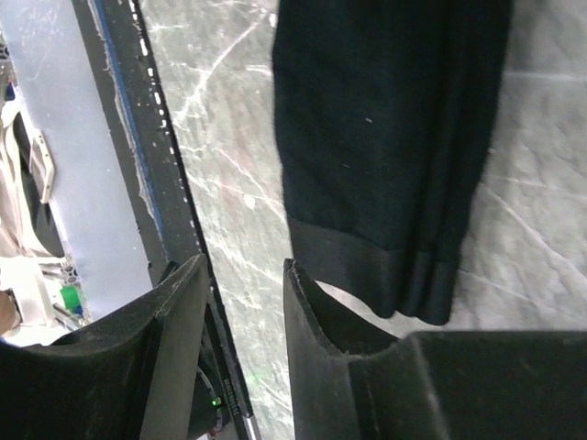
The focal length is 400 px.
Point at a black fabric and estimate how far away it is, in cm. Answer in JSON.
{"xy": [386, 64], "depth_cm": 13.9}
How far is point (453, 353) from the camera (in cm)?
3.3
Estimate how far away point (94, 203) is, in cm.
52.4
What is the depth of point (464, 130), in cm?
13.4
